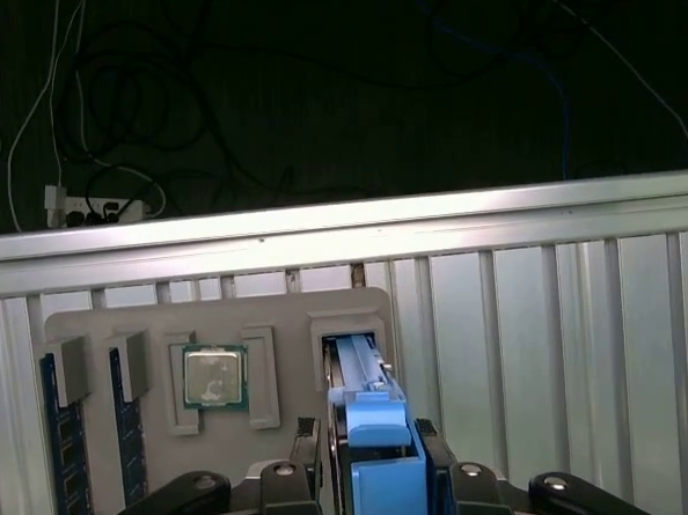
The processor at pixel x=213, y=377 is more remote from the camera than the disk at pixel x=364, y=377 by 0.09 m.
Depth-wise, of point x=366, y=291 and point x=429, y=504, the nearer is point x=429, y=504.
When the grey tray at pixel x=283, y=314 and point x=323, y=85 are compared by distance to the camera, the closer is the grey tray at pixel x=283, y=314.
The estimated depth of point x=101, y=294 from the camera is 0.28 m.
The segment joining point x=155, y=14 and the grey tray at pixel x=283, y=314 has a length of 1.10 m.
